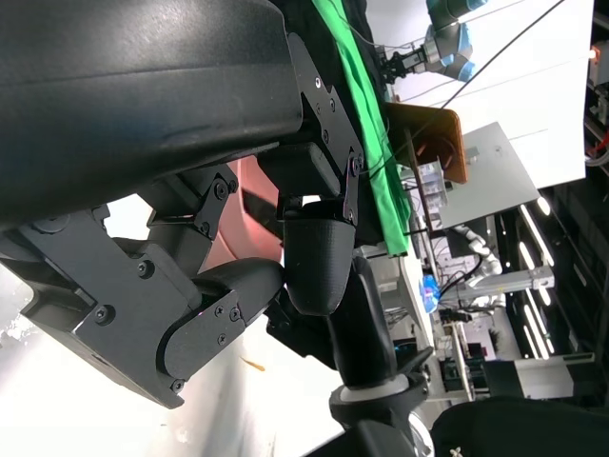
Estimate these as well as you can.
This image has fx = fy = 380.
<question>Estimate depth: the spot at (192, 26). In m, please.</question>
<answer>approx. 0.068 m</answer>
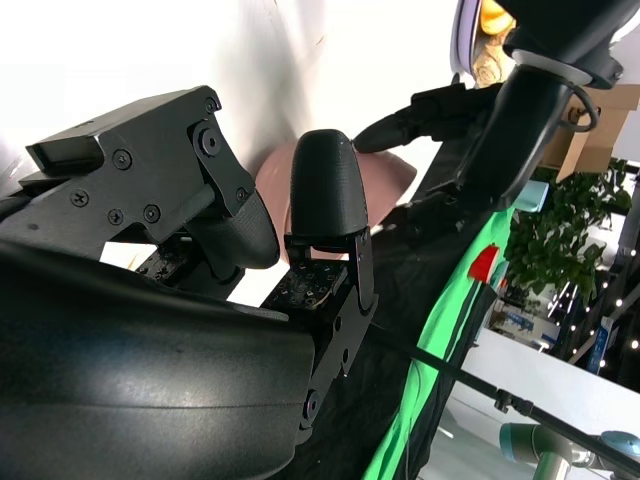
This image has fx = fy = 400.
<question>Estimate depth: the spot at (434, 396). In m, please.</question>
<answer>approx. 1.250 m</answer>
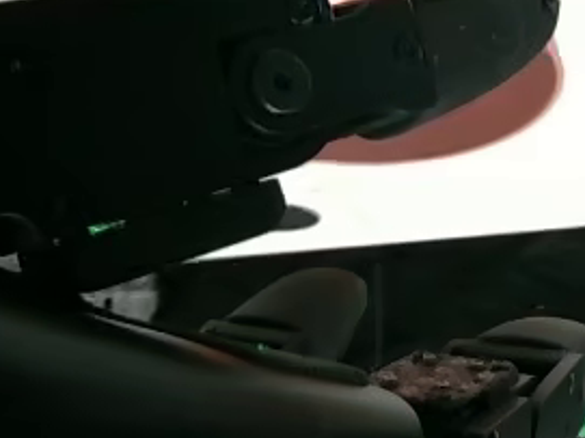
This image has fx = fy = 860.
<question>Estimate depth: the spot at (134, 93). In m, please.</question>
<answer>approx. 0.083 m</answer>
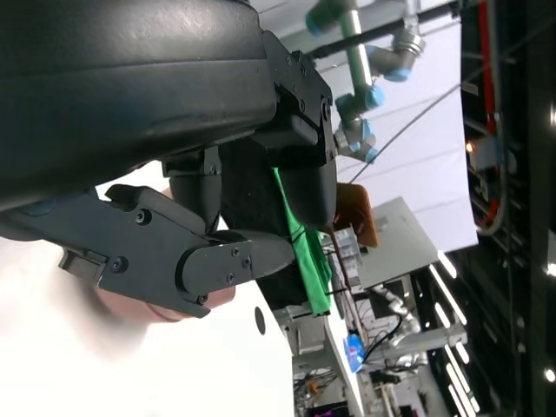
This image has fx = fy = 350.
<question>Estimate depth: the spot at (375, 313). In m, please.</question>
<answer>approx. 2.982 m</answer>
